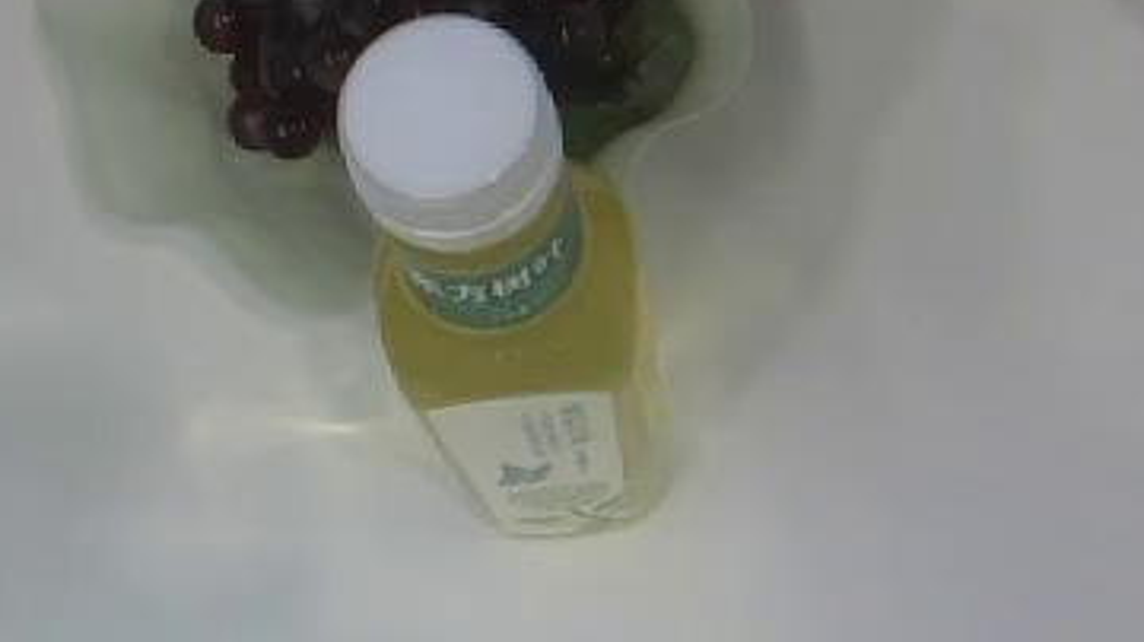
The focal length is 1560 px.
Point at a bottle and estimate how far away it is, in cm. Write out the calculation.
Position in the image: (519, 344)
Endpoints: (377, 302), (636, 248)
Size in the image = sqrt((636 - 377)^2 + (302 - 248)^2) = 265 px
Actual size ≈ 5.9 cm
Depth = focal length * actual size / size in the image = 1560 * 5.9 / 265 = 34.7 cm
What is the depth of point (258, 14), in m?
0.495
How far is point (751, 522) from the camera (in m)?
0.469
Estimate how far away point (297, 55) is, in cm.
48.5
